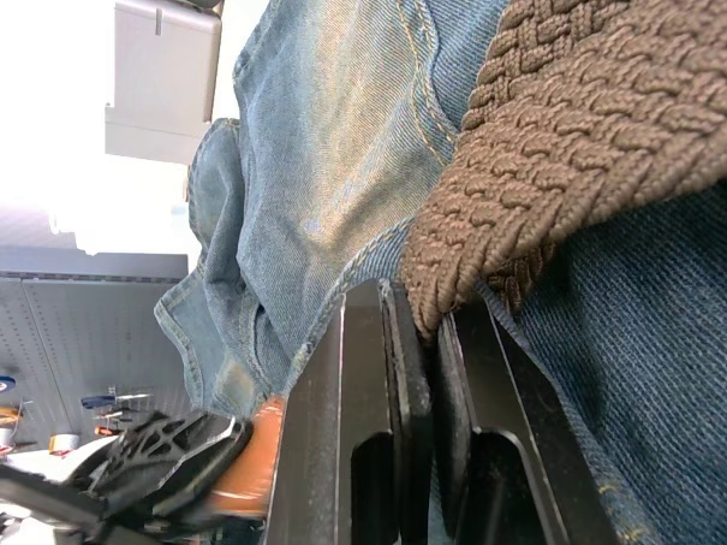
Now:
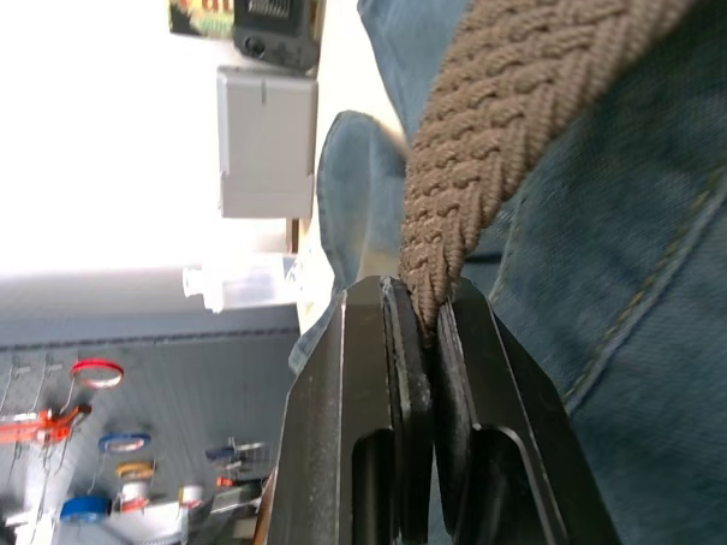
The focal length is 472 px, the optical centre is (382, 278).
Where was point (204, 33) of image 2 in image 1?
out of view
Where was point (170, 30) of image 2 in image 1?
out of view
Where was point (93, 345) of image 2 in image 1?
out of view
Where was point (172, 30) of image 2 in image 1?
out of view
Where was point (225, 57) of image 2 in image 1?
out of view
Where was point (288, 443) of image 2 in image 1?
on the gripper
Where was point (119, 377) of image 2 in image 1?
out of view
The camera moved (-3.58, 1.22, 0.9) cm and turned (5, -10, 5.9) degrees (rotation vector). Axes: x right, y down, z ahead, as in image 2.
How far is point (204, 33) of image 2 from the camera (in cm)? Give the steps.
Match in image 1: out of view, so can't triangulate
Depth ~ 59.4 cm
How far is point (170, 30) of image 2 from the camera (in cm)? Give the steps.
Match in image 1: out of view, so can't triangulate
Depth ~ 60.0 cm
